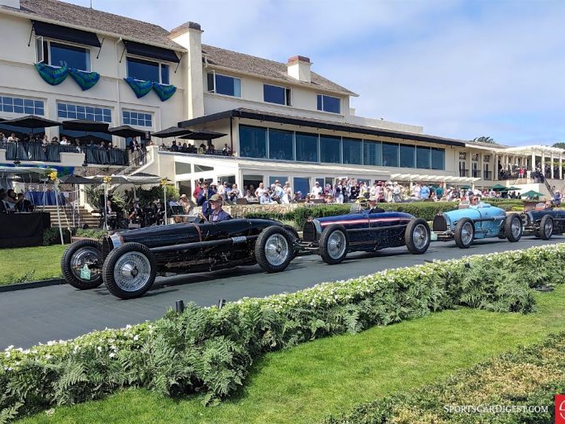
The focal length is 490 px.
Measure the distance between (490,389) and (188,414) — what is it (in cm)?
236

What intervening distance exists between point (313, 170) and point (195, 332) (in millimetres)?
26876

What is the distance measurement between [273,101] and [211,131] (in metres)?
9.27

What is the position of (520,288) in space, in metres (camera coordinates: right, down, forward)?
(3.58, 1.15, 7.40)

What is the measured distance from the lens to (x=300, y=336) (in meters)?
5.71

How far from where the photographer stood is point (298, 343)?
222 inches

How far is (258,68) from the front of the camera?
3841 centimetres

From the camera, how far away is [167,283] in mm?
9578

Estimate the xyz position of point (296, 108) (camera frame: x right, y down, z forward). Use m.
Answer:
(1.09, -8.25, 39.37)

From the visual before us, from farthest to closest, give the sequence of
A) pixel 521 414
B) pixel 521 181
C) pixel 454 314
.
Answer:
pixel 521 181 → pixel 454 314 → pixel 521 414

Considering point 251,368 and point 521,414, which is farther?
point 251,368

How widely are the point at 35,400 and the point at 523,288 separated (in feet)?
21.7

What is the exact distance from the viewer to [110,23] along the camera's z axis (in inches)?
1232

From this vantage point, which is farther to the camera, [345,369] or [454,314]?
[454,314]

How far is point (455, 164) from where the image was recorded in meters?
49.6

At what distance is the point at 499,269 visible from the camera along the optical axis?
27.9 ft

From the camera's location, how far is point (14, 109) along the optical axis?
85.5 ft

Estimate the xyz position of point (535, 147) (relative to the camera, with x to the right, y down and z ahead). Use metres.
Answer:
(29.14, -7.42, 56.75)

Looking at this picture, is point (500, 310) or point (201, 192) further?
point (201, 192)

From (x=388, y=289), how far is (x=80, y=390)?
166 inches

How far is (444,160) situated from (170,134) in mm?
30452

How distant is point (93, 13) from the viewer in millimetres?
32062

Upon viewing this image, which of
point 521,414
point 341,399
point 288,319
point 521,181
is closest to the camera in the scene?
point 521,414
